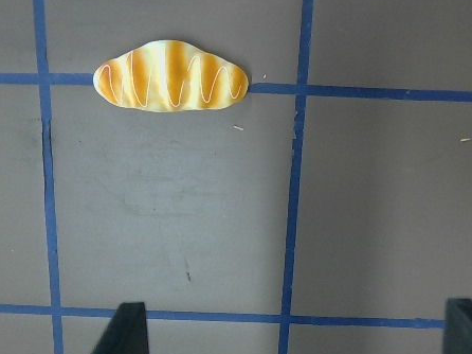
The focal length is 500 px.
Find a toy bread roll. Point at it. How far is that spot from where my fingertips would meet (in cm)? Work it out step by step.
Where the fingertips would meet: pixel (296, 310), depth ≈ 15.9 cm
Toy bread roll: pixel (170, 76), depth ≈ 42.0 cm
Forward = object depth - fingertip depth = 42.0 - 15.9 = 26.1 cm
Right of the fingertips ≈ -8.7 cm
Down from the fingertips ≈ -13.5 cm
Total distance = √(forward² + right² + down²) = √(26.1² + (-8.7)² + (-13.5)²) = 30.6 cm
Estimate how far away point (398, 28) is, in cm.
44.4
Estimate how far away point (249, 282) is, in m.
0.507
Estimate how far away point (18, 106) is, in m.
0.459
